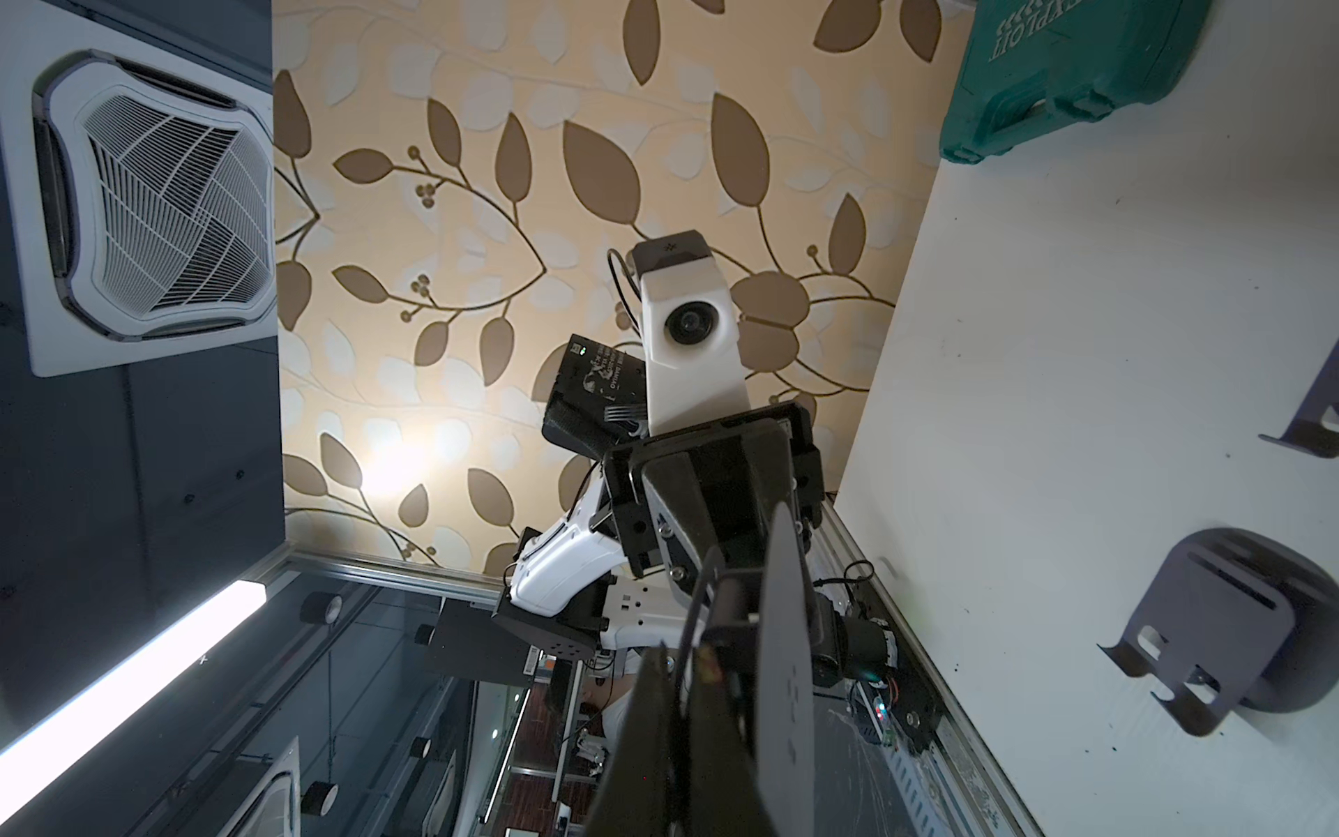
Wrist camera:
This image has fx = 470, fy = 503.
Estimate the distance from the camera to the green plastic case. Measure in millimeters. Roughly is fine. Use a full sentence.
Measured from the camera, the green plastic case is 436 millimetres away.
